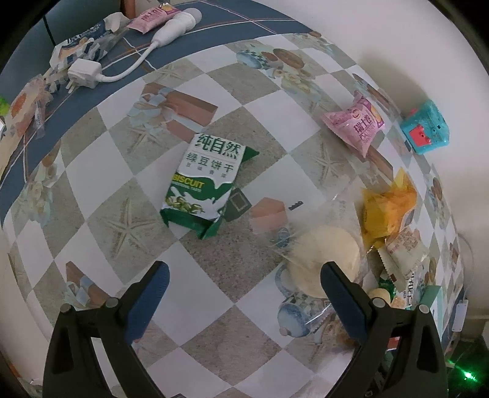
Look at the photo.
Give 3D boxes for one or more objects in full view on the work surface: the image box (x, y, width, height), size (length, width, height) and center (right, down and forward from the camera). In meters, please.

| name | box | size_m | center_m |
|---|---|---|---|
| green white biscuit packet | [160, 133, 99, 106] | [0.076, 0.046, 0.027] | [-0.027, -0.012, 0.136] |

